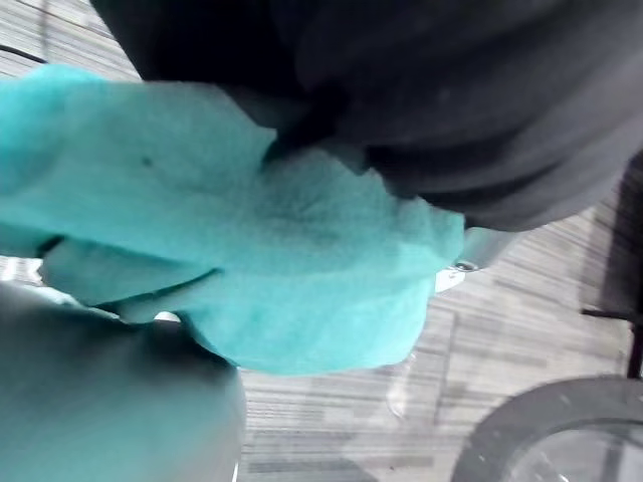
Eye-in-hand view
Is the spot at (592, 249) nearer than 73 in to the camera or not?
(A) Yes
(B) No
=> (A)
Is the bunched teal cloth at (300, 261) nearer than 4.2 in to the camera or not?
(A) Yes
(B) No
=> (A)
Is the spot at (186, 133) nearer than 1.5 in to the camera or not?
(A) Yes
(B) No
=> (B)
